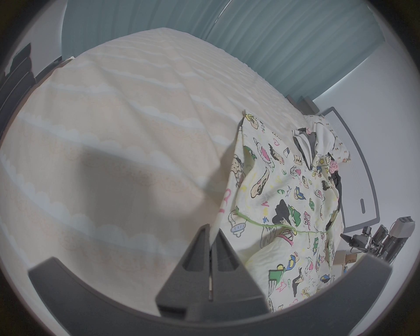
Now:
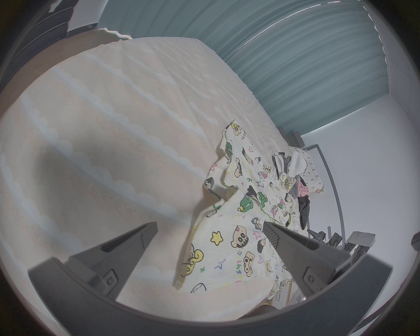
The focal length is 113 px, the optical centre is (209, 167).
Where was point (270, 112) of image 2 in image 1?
[272, 81]
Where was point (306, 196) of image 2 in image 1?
[336, 172]
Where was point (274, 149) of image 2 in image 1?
[293, 127]
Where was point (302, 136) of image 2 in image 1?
[314, 100]
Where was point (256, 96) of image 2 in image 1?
[253, 68]
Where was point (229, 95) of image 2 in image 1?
[216, 73]
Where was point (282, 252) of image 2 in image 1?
on the gripper
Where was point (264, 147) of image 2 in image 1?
[282, 129]
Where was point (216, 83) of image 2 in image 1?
[193, 63]
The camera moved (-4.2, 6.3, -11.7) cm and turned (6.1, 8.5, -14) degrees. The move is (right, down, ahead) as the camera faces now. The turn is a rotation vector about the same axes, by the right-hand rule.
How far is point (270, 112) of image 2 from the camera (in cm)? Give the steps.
Same point in image 1: (272, 81)
Lens distortion: too large to triangulate
Depth: about 137.8 cm
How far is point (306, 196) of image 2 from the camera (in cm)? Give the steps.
Same point in image 1: (336, 172)
Lens distortion: too large to triangulate
Depth: about 78.3 cm
